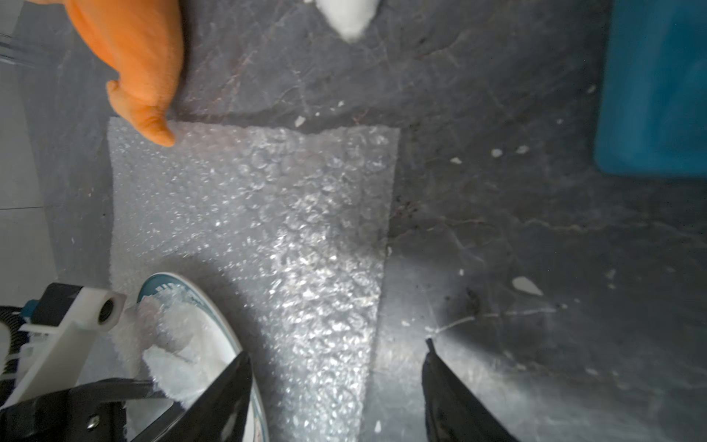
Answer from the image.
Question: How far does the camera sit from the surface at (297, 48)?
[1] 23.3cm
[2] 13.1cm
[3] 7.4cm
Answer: [2]

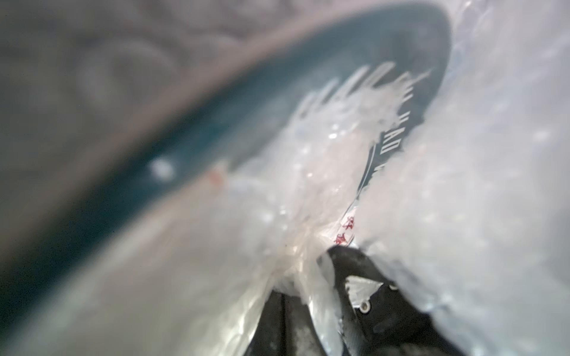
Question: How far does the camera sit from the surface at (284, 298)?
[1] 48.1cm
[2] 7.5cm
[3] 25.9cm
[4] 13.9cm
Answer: [2]

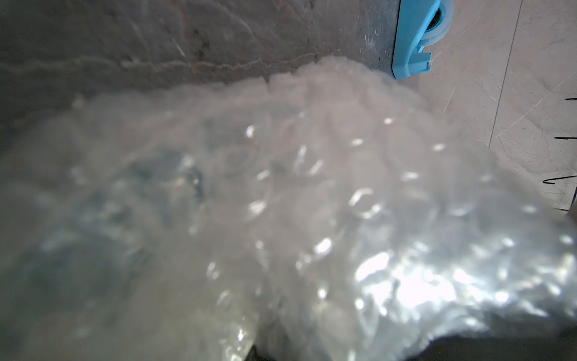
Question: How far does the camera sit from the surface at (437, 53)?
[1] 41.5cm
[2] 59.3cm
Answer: [2]

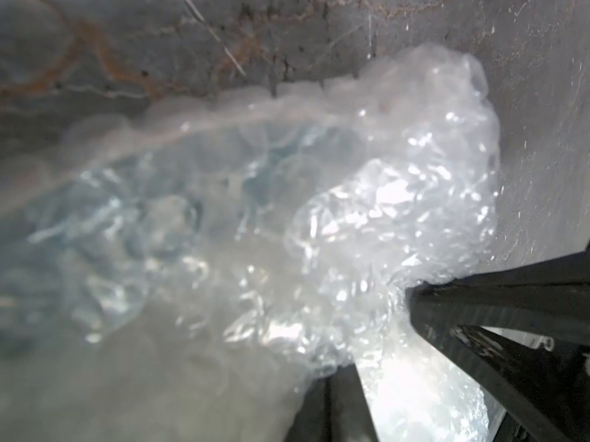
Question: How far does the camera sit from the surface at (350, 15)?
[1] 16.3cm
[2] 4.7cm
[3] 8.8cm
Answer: [3]

